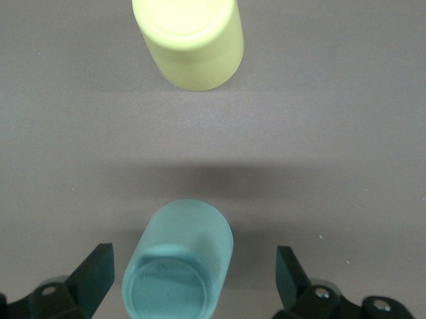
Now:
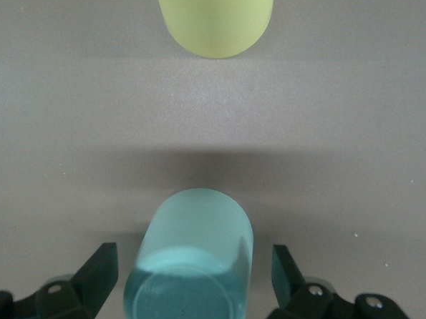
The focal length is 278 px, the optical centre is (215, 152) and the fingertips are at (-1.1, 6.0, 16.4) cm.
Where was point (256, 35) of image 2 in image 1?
[230, 72]
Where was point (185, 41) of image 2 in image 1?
[172, 78]
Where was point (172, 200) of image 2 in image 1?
[164, 209]
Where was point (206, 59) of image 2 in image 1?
[190, 91]
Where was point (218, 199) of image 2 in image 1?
[203, 208]
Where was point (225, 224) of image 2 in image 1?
[206, 227]
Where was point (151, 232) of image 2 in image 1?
[145, 235]
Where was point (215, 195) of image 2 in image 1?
[200, 205]
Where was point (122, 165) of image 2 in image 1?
[122, 181]
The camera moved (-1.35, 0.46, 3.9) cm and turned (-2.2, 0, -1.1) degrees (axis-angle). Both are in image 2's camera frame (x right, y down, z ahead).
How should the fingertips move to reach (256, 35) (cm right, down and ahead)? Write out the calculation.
Same point in image 1: (230, 72)
Lens distortion: small
Corrected for the turn = (230, 72) rotated by (2.2, 0, 1.1) degrees = (232, 61)
Shift in y = 61 - 35 = 26 px
Pixels from centre = 61 - 152 = -91 px
Depth = (focal length * move down - pixels from centre * move ahead) / shift = (278 * 0.46 - (-91) * 3.9) / 26 = (127.88 - (-354.9)) / 26 = 482.78 / 26 = 18.6 cm
Right of the camera = (x - centre x) * depth / focal length = (256 - 215) * 18.6 / 278 = 2.7 cm
Down from the camera = (y - centre y) * depth / focal length = (35 - 152) * 18.6 / 278 = -7.8 cm
From the fingertips = (right, down, depth) - fingertips = (2.7, -7.8, 18.6) - (-1.1, 6.0, 16.4) = (3.8, -13.8, 2.2) cm
Is that point where the fingertips would close? no
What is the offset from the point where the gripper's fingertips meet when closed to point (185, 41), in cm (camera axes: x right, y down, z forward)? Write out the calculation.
Same point in image 1: (172, 78)
Lens distortion: small
Corrected for the turn = (172, 78) rotated by (2.2, 0, 1.1) degrees = (173, 66)
Shift in y = 66 - 41 = 25 px
Pixels from centre = 66 - 152 = -86 px
Depth = (focal length * move down - pixels from centre * move ahead) / shift = (278 * 0.46 - (-86) * 3.9) / 25 = (127.88 - (-335.4)) / 25 = 463.28 / 25 = 18.5 cm
Right of the camera = (x - centre x) * depth / focal length = (185 - 215) * 18.5 / 278 = -2.0 cm
Down from the camera = (y - centre y) * depth / focal length = (41 - 152) * 18.5 / 278 = -7.4 cm
From the fingertips = (right, down, depth) - fingertips = (-2.0, -7.4, 18.5) - (-1.1, 6.0, 16.4) = (-0.9, -13.4, 2.1) cm
Is that point where the fingertips would close? no
